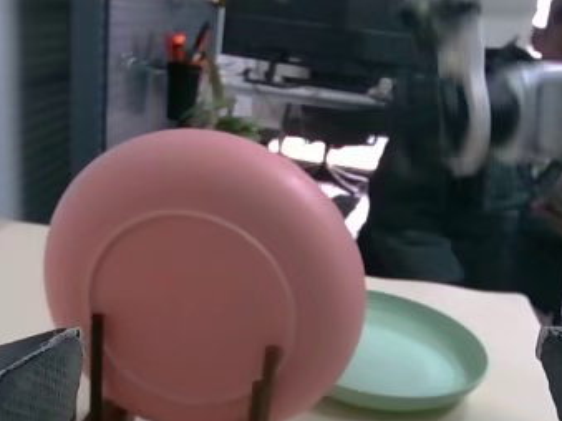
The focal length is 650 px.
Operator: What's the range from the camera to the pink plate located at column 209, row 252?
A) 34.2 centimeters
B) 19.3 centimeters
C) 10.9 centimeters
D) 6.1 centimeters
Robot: A
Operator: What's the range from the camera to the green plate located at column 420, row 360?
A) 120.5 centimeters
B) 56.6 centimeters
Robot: B
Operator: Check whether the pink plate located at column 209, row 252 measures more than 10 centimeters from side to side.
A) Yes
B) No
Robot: A
